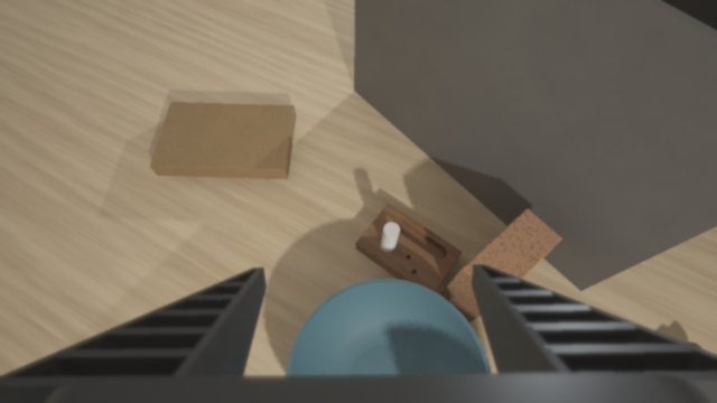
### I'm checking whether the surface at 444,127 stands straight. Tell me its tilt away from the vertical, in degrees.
0°

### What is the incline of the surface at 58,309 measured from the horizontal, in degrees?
0°

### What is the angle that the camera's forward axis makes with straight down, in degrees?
27°

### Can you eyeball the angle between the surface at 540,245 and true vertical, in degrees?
90°

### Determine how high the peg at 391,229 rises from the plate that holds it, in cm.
3 cm

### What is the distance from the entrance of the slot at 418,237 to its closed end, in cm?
1 cm

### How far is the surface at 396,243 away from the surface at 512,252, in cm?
9 cm

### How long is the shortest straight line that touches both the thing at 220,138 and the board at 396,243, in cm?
10 cm

